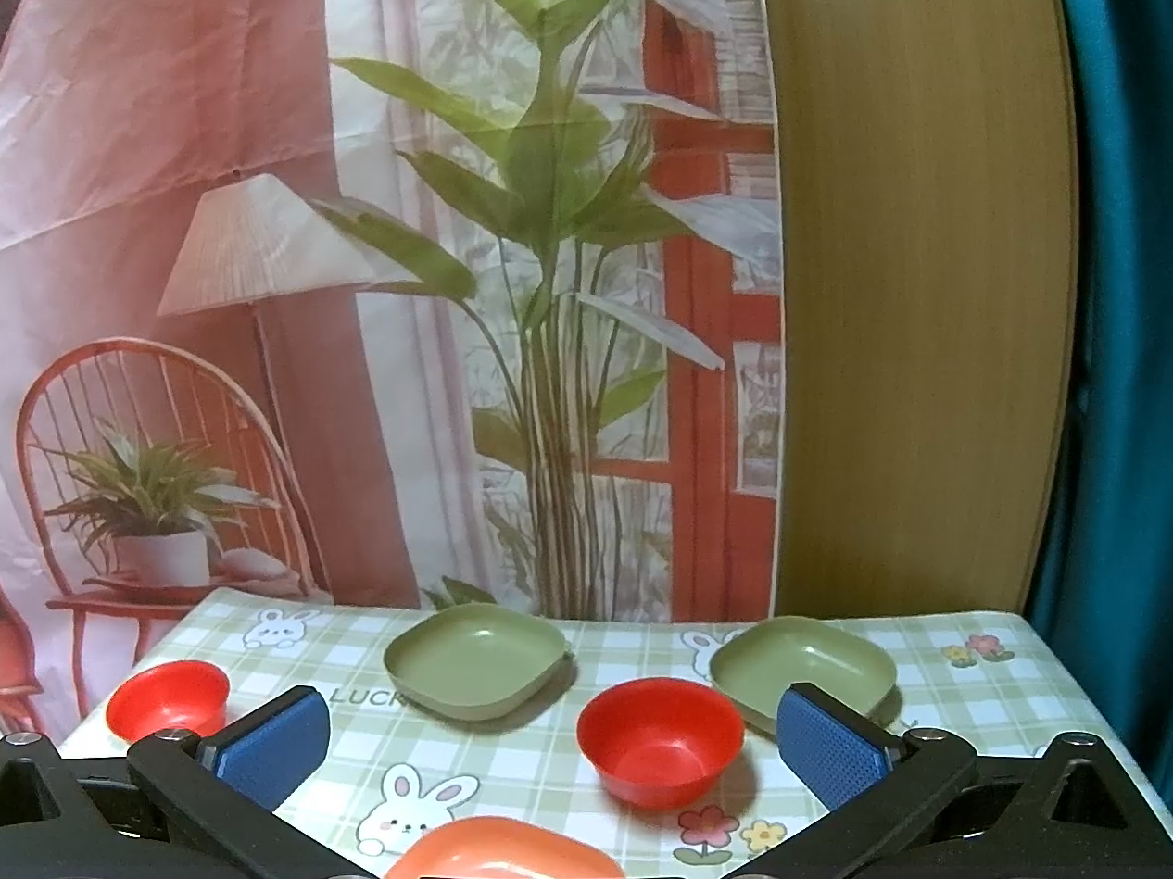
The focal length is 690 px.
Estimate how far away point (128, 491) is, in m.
0.726
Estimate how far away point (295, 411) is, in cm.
67.1
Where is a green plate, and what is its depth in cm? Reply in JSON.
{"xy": [473, 659], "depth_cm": 63.3}
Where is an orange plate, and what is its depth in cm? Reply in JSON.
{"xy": [473, 847], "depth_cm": 39.1}
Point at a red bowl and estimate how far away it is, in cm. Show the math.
Pixel: (659, 739)
Edge pixels: (600, 776), (727, 698)
Size in the image = √((727 − 600)² + (776 − 698)²) = 149 px
Real size ≈ 10.8 cm
Depth = focal length × real size ÷ size in the image = 690 × 10.8 ÷ 149 = 50.0 cm
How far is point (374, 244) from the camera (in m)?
0.582
